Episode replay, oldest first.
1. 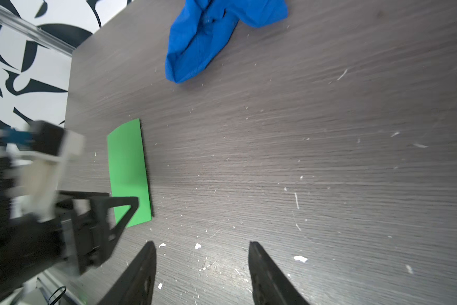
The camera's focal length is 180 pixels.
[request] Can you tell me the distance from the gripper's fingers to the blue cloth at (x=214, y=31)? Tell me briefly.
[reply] 271 mm away.
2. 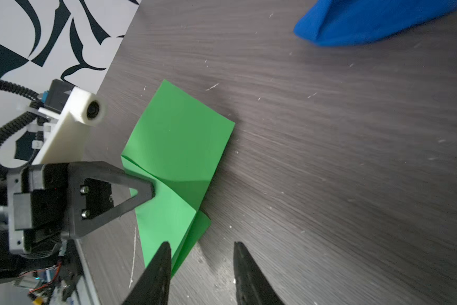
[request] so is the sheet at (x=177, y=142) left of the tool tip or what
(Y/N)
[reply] Y
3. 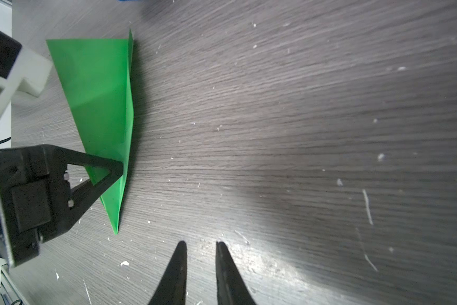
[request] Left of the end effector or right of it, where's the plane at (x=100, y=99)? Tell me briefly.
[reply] Going by the photo, left.
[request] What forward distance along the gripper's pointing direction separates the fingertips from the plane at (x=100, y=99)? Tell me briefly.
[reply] About 126 mm along the axis.
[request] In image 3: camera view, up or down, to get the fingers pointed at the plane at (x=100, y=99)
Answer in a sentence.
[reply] It has to go up to point at the plane at (x=100, y=99).
